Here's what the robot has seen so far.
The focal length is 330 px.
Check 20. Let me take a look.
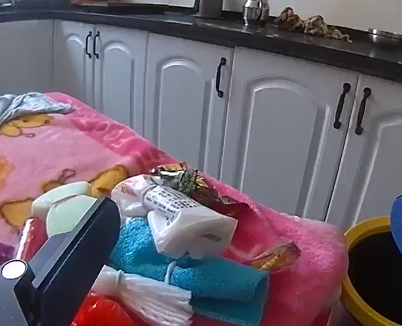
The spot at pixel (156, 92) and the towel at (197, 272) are 105 cm apart.
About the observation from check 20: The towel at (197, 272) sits 29 cm from the camera.
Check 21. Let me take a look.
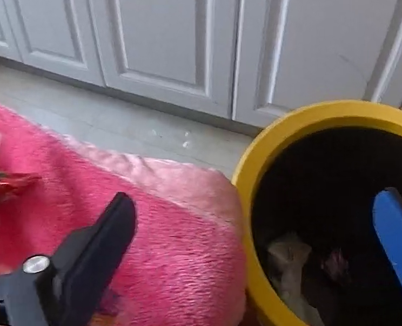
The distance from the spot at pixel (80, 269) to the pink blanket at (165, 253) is 11 cm.
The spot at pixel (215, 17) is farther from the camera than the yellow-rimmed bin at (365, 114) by 33 cm.
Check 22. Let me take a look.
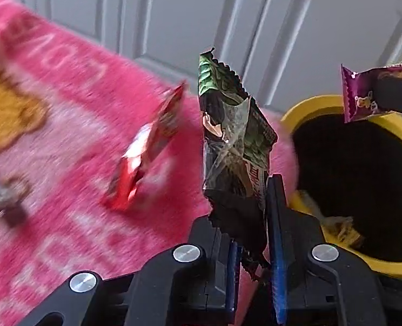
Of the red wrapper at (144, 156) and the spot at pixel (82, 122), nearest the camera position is the red wrapper at (144, 156).
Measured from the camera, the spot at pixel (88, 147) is 26 cm away.
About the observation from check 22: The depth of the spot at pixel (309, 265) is 8 cm.
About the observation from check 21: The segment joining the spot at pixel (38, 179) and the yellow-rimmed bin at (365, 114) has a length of 31 cm.
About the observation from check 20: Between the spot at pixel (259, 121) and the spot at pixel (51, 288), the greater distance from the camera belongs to the spot at pixel (259, 121).
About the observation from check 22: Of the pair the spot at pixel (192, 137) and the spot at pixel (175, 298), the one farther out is the spot at pixel (192, 137).
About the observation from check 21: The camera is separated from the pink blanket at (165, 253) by 19 cm.
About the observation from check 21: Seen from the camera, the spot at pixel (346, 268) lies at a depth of 44 cm.
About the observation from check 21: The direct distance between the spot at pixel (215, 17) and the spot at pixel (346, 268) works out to 55 cm.
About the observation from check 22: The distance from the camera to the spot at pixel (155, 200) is 24 cm.
